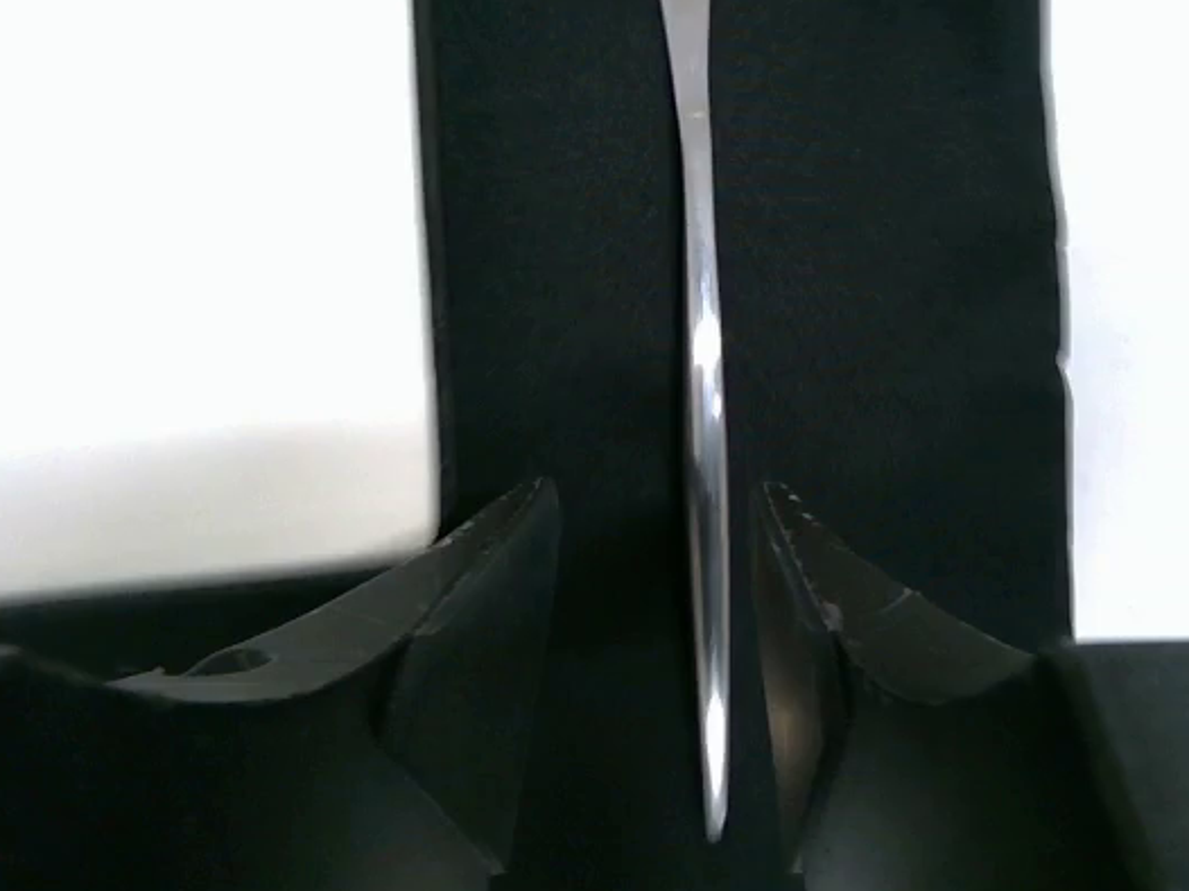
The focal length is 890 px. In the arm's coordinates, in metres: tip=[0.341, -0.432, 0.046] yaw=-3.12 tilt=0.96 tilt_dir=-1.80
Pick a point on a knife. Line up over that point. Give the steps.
Knife: pixel (704, 369)
Spot straight below the gripper: (633, 492)
Offset right in the image: about 0.014 m
Offset up in the image: about 0.024 m
Image right, in the arm's axes = (cos(yaw), sin(yaw)) = (cos(-3.12), sin(-3.12)) = (-1.000, -0.022)
Image up, in the arm's axes = (-sin(yaw), cos(yaw)) = (0.022, -1.000)
Move = offset right * image right + offset up * image up = 0.014 * (-1.000, -0.022) + 0.024 * (0.022, -1.000) = (-0.013, -0.024) m
New position = tip + move = (0.341, -0.432) + (-0.013, -0.024) = (0.328, -0.456) m
Distance to move = sqrt((-0.013)^2 + (-0.024)^2) = 0.027 m
Lined up before moving (within 0.02 m)? 0.027 >= 0.02, so no
